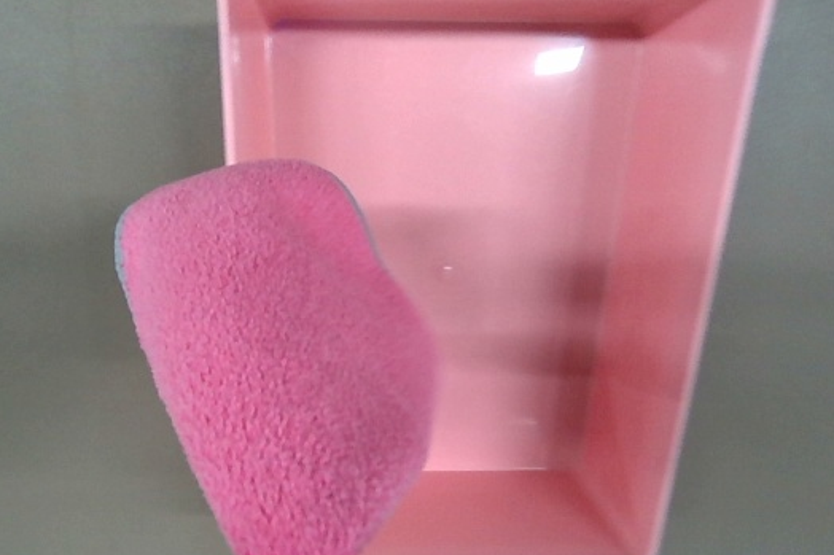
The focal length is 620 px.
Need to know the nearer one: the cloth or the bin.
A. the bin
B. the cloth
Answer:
B.
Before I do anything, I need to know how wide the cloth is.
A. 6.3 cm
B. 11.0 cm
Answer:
A.
